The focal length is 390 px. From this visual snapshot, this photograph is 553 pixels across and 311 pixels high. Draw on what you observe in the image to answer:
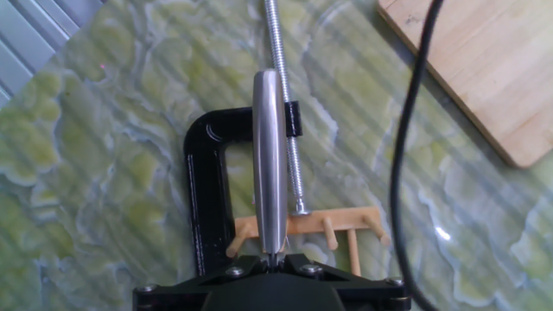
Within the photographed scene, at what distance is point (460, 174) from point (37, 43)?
0.501 meters

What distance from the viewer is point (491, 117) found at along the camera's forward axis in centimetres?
40.2

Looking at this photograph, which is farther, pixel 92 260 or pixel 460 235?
pixel 92 260

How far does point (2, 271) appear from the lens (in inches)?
18.34

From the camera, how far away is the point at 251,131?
424mm

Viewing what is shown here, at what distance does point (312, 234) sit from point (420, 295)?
0.133 metres

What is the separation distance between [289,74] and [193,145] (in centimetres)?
13.2

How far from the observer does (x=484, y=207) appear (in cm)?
41.9

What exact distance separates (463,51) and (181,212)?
0.350m

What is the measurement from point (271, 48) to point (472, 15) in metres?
0.210

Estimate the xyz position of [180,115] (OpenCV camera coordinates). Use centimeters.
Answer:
(-11.3, -4.2, 44.5)

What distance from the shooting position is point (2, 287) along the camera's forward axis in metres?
0.466

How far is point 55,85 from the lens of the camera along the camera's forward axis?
456 mm

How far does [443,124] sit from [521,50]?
104 mm

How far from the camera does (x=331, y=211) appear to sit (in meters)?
0.420

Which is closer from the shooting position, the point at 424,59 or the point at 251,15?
the point at 424,59

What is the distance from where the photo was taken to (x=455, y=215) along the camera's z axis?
16.60 inches

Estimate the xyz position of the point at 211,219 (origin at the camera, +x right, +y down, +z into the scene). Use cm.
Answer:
(-7.5, 7.5, 43.1)

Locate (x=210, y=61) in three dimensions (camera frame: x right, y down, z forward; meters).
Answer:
(-0.078, -0.102, 0.441)

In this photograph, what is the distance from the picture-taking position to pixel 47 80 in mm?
457

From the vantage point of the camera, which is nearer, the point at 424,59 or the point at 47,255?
the point at 424,59
